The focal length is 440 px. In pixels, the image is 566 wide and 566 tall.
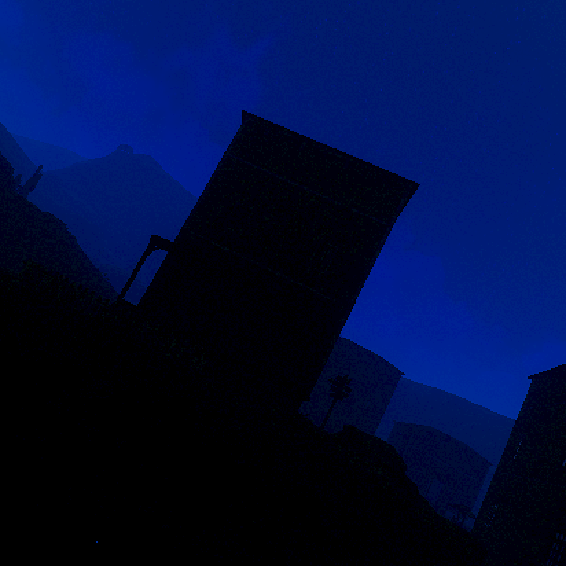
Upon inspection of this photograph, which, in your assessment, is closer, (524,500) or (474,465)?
(524,500)

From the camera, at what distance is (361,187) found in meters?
19.8

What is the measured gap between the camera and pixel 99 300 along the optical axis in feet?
41.4

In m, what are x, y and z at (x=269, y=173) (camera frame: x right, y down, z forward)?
(-0.65, -4.84, 19.88)

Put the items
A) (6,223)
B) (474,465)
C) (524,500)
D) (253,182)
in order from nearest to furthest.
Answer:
(253,182)
(524,500)
(6,223)
(474,465)

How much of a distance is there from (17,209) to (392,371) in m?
37.1

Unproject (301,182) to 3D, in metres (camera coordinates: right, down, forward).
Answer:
(0.74, -4.43, 19.80)

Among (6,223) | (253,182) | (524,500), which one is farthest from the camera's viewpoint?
(6,223)

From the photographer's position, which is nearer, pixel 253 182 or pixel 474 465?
pixel 253 182

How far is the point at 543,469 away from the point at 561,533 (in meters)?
4.17

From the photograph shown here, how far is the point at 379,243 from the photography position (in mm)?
19096

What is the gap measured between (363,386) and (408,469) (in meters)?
9.86

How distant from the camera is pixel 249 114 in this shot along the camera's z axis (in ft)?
66.8

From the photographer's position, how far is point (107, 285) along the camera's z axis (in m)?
40.4

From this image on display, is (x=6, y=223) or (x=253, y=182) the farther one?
(x=6, y=223)

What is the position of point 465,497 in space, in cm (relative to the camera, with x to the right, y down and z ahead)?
(1818, 2170, 4513)

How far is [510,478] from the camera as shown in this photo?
78.9ft

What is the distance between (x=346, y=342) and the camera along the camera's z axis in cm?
4552

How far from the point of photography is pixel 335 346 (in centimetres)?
4539

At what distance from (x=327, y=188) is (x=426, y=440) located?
36.1 meters

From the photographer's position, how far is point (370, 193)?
19712 millimetres

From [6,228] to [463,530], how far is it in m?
30.9

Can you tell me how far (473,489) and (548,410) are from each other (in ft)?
87.5
